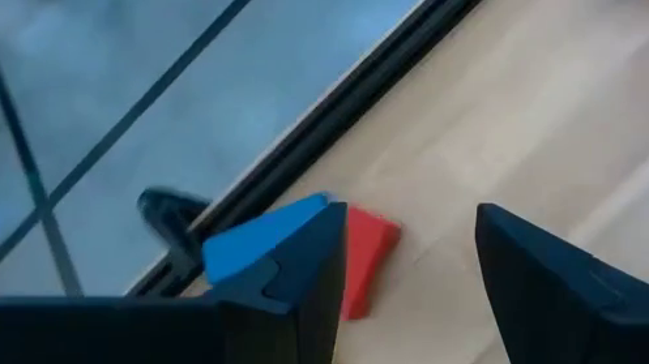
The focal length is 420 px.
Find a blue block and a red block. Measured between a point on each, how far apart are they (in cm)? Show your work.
Blue block: at (235, 247), depth ~ 27.0 cm
Red block: at (372, 231), depth ~ 24.3 cm
Gap in the image plane ~ 8.8 cm
Depth gap = 27.0 - 24.3 = 2.7 cm
Total distance = sqrt(gap in the image plane**2 + depth gap**2) = sqrt(8.8**2 + 2.7**2) = 9.2 cm
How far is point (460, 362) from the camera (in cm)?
23.1
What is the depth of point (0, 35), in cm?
220.5
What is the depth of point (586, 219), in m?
0.23
